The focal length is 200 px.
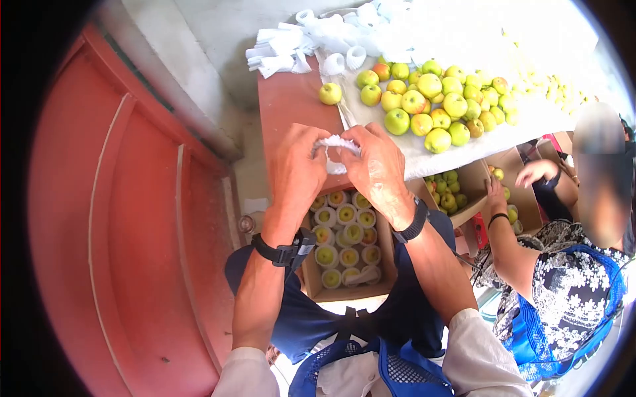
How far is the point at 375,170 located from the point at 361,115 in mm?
307

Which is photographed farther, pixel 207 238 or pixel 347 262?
pixel 347 262

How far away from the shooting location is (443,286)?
273 mm

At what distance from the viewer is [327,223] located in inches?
29.52

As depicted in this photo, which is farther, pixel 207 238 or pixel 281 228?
pixel 207 238

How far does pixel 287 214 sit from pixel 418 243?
191 mm

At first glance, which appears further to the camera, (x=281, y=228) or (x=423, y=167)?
(x=423, y=167)

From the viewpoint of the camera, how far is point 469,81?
0.445 m

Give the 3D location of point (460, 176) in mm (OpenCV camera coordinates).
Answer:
(529, -123, 752)

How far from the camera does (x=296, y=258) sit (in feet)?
1.099

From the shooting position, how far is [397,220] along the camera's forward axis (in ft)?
0.895

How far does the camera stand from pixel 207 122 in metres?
0.646

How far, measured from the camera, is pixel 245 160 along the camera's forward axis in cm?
100.8

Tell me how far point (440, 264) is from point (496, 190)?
1.736 feet

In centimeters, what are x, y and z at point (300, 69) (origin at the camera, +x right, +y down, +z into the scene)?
(-12.5, -46.5, 57.9)

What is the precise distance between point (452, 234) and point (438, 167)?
185 millimetres

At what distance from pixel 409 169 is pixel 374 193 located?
217 millimetres

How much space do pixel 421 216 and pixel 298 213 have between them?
0.173 meters

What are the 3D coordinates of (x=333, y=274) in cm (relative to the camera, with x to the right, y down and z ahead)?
(-1.5, 26.3, 73.8)

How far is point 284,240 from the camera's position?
278 millimetres

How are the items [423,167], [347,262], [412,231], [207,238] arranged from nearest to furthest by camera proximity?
[412,231]
[423,167]
[207,238]
[347,262]

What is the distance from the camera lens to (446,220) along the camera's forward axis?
34.7 cm

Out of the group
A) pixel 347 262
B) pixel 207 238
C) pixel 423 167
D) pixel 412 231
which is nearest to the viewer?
pixel 412 231
